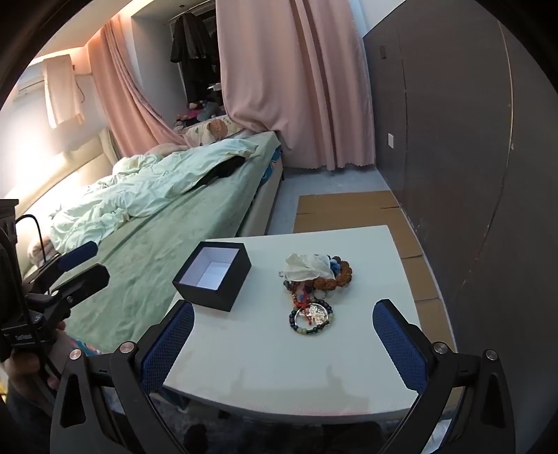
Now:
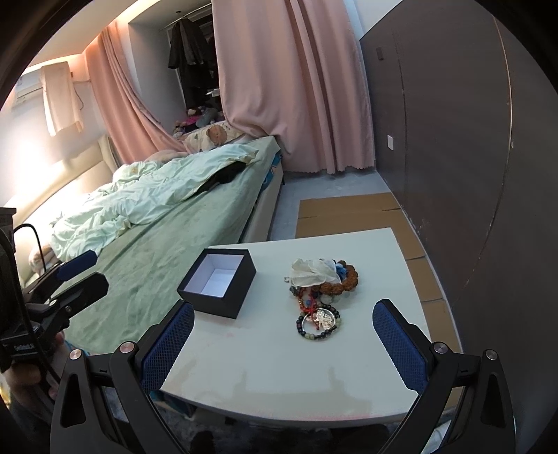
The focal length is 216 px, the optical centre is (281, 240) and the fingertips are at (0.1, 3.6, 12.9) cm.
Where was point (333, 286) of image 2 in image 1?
[326, 281]
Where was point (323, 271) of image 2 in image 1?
[317, 266]
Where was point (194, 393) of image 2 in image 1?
[191, 388]
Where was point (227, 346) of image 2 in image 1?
[221, 339]
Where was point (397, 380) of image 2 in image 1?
[396, 379]
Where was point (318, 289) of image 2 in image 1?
[311, 284]
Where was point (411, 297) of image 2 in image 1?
[406, 295]
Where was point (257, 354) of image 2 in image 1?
[251, 347]
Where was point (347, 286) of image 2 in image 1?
[340, 281]
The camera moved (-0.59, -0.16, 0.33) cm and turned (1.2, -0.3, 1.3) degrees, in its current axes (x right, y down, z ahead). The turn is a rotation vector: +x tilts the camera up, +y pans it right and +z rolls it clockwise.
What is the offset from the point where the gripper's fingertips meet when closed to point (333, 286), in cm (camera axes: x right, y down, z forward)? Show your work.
Match in image 1: (326, 281)
Lens distortion: small
With the camera's turn undone = (326, 281) rotated by (-1.2, 0.3, -1.3) degrees = (328, 285)
Shift in x = 328 - 333 = -5 px, too small to triangulate
Estimated depth ≈ 30.6 cm
Right of the camera ≈ 7.6 cm
Down from the camera ≈ 6.7 cm
Offset = (right, down, depth) - fingertips = (7.6, 6.7, 30.6) - (0.1, 3.6, 12.9) = (7.5, 3.1, 17.7) cm
If I closed now, would that point be between the fingertips? no
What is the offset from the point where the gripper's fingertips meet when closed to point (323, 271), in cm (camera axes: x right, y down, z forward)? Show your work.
Match in image 1: (317, 266)
Lens distortion: small
With the camera's turn undone = (317, 266) rotated by (-1.2, 0.3, -1.3) degrees = (319, 270)
Shift in x = 319 - 323 = -4 px, too small to triangulate
Estimated depth ≈ 32.0 cm
Right of the camera = (x - centre x) * depth / focal length = (323 - 281) * 32.0 / 216 = 6.2 cm
Down from the camera = (y - centre y) * depth / focal length = (271 - 240) * 32.0 / 216 = 4.6 cm
Offset = (right, down, depth) - fingertips = (6.2, 4.6, 32.0) - (0.1, 3.6, 12.9) = (6.1, 1.0, 19.1) cm
If I closed now, would that point be between the fingertips? no
